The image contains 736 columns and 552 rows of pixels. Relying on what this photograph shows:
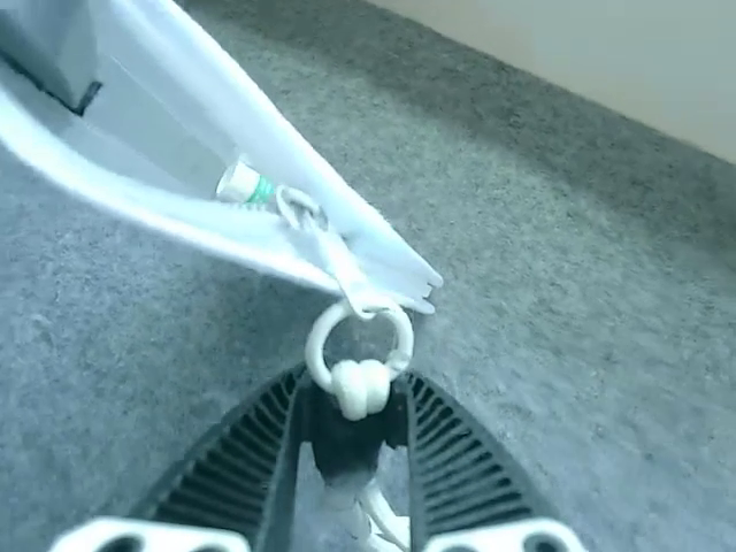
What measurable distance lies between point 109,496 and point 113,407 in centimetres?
4.1

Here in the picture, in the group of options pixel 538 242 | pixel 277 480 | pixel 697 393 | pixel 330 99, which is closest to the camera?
pixel 277 480

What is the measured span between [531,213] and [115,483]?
278 millimetres

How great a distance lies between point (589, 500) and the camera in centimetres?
23.6

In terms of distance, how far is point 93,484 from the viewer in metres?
0.226

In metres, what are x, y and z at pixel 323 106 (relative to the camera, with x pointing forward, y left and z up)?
(0.397, 0.044, 0.130)

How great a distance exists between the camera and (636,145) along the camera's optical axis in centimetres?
39.2

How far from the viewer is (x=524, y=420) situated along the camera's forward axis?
0.257m

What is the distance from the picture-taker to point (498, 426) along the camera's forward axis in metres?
0.254

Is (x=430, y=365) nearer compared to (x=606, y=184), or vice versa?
(x=430, y=365)

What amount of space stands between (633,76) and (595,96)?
3.3cm

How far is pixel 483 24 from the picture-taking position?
1.457 ft

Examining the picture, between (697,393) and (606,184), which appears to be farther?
(606,184)

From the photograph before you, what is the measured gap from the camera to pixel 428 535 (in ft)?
0.253

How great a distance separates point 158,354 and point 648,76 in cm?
38.6

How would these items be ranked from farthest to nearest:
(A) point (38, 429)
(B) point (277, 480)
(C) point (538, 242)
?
(C) point (538, 242), (A) point (38, 429), (B) point (277, 480)

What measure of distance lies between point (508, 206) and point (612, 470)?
17.2cm

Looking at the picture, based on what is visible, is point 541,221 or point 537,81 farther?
point 537,81

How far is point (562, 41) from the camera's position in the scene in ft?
1.350

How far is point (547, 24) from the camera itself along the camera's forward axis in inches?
16.18

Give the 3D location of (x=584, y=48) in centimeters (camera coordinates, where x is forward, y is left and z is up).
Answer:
(40.4, -15.8, 17.7)

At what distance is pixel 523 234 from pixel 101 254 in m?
0.254

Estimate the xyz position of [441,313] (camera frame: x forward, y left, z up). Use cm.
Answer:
(29.1, -3.3, -2.1)
